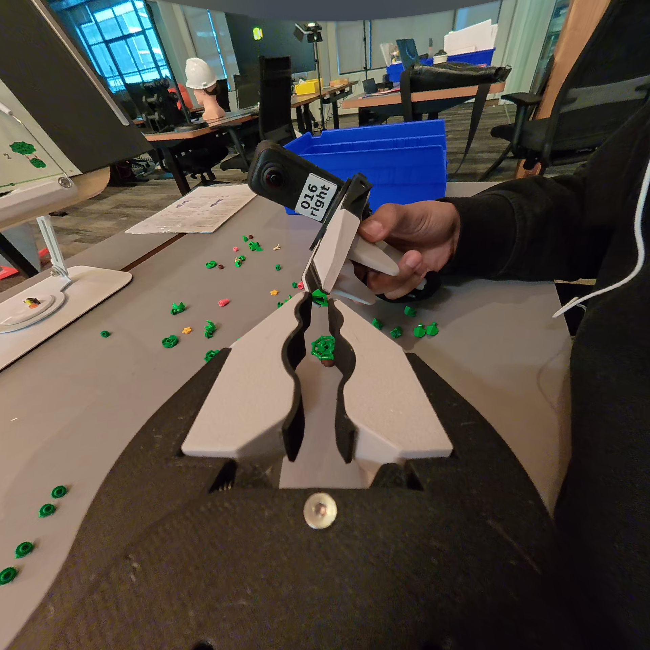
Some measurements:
Relative to point <313, 276>, point <89, 419> is further back by 8 cm.
Between the instruction stand located at <70, 291> and the grey table located at <105, 387>, the more distant from the lens is the instruction stand.
The Euclidean distance from the instruction stand located at <70, 291> to point <446, 52> measures 264 cm.
The blue bin located at <372, 154> has a depth from the camera of 41 cm.
The camera is separated from point <547, 107> by 189 cm.
Of the two, point <327, 210> and point <205, 417>, the farther is point <327, 210>.
From the blue bin located at <372, 154> to point <313, 276> it is 35 cm.
